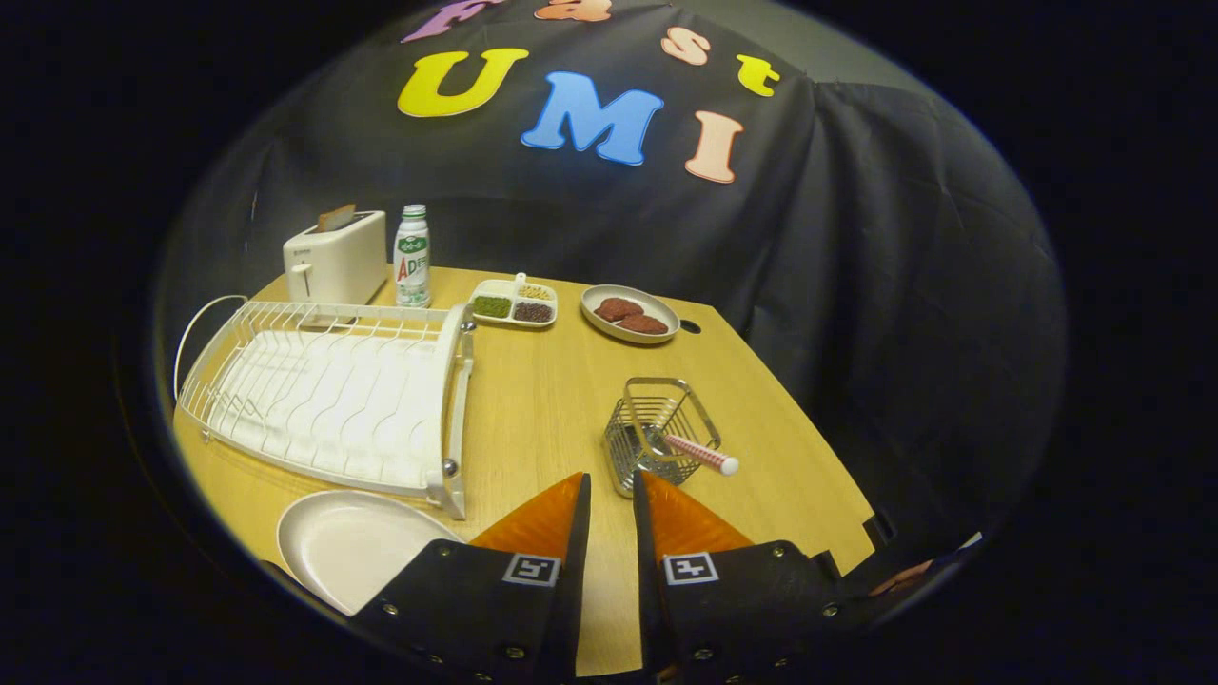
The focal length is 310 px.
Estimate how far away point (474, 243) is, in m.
0.707
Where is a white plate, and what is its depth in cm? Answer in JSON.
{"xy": [598, 293], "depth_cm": 63.5}
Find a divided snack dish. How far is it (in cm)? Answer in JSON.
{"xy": [518, 291], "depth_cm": 56.2}
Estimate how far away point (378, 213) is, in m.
0.373
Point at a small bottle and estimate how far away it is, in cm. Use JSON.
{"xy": [412, 248], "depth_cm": 36.2}
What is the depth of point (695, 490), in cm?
29.8
